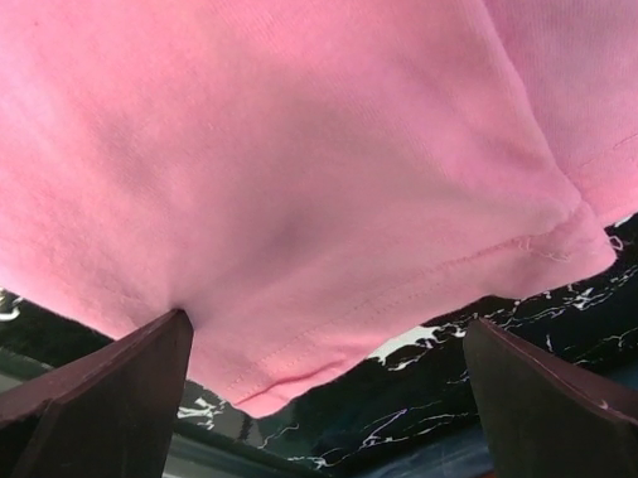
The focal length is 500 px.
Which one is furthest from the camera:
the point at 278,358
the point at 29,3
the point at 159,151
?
the point at 278,358

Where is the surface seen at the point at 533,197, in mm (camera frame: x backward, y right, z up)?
(-122, 53, 10)

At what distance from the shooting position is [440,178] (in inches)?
4.68

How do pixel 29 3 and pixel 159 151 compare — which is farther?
pixel 159 151

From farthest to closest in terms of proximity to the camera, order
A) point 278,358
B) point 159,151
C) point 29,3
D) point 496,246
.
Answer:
point 278,358
point 496,246
point 159,151
point 29,3

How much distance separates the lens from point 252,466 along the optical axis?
0.803 ft

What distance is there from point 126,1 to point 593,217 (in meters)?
0.12

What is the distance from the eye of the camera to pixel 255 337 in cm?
15.4

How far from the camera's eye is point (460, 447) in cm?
22.8

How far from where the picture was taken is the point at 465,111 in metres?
0.11

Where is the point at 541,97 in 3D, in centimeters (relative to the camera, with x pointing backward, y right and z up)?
(-11.5, 5.2, 3.3)

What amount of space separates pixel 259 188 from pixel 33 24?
0.179 feet

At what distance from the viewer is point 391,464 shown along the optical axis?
0.25m

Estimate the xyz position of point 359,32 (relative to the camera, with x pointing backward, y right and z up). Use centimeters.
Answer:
(-9.7, 0.8, 4.0)

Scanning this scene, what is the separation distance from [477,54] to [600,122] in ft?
0.14

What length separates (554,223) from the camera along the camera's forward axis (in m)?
0.13

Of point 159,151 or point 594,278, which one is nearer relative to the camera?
point 159,151

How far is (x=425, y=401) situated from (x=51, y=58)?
194mm

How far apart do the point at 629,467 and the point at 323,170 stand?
0.08m

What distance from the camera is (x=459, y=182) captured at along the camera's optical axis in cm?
11.9

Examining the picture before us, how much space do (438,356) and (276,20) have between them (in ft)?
0.47

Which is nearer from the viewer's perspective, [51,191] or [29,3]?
[29,3]

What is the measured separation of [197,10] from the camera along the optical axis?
93mm
